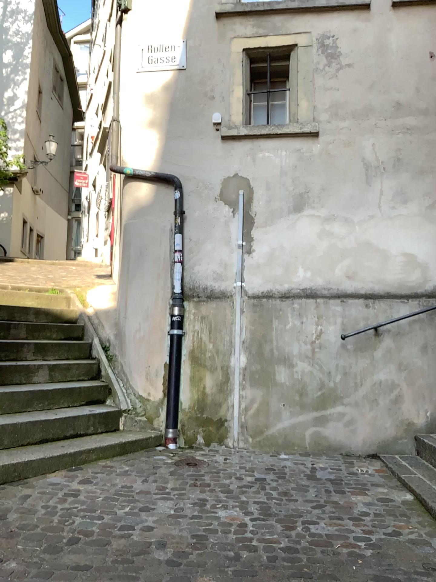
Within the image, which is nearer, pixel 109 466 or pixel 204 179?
pixel 109 466

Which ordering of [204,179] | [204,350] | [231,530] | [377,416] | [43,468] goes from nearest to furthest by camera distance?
1. [231,530]
2. [43,468]
3. [377,416]
4. [204,350]
5. [204,179]

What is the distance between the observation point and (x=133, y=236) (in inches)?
185

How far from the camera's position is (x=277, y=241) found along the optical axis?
4457 mm

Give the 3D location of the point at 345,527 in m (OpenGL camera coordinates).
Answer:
(0.66, -1.24, -2.54)

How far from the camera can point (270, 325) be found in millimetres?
4277

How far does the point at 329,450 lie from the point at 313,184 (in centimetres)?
234

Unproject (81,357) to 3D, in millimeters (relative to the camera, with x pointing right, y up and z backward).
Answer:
(-1364, -672, -4852)

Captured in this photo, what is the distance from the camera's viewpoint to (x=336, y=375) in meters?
4.11

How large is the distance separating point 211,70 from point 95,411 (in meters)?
3.35

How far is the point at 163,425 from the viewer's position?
418 cm

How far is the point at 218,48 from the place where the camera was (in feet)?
15.6

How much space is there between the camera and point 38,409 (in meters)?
3.94

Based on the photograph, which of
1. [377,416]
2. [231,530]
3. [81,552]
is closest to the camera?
[81,552]

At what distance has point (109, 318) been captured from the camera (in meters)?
4.87

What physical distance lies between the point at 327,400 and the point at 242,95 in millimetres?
2935

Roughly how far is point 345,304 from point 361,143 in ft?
4.98

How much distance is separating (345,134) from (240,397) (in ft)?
8.49

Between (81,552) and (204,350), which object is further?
(204,350)

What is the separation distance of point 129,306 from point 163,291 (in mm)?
401

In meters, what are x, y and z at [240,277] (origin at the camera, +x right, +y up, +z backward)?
(0.20, 0.11, -4.42)

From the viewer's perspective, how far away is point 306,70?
4625mm

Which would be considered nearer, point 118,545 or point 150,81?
point 118,545
